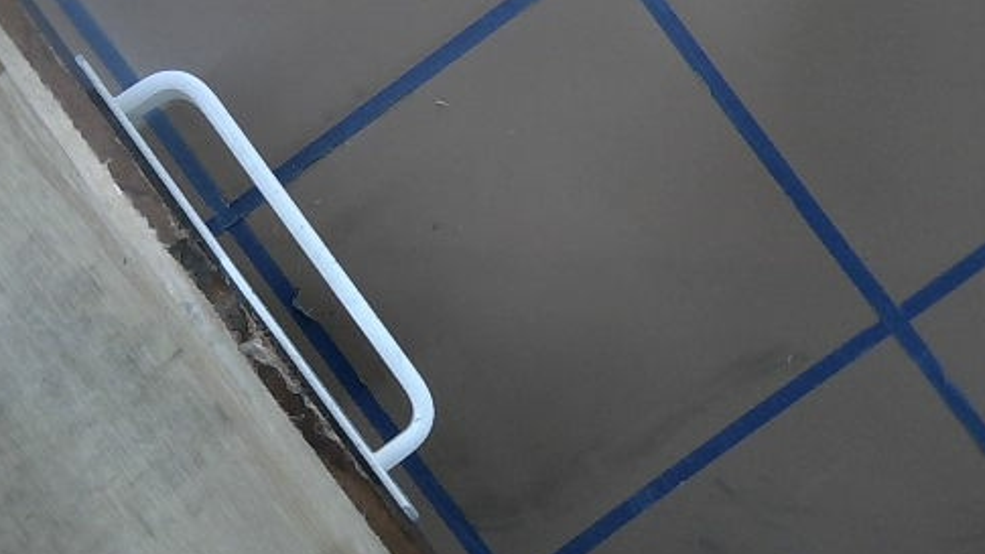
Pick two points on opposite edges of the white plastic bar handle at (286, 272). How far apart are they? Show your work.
True size ≈ 16.5 cm
Opposite edges: (144, 77), (415, 450)
Apparent size = √((415 - 144)² + (450 - 77)²) = 461 px
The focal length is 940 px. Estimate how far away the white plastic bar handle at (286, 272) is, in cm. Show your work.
Distance from the camera = focal length · true size / apparent size = 940 · 16.5 / 461 = 33.6 cm
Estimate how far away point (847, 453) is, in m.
0.474
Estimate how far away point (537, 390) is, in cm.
48.1
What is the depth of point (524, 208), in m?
0.480
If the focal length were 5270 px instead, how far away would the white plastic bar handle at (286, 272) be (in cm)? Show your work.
Distance from the camera = focal length · true size / apparent size = 5270 · 16.5 / 461 = 188.6 cm
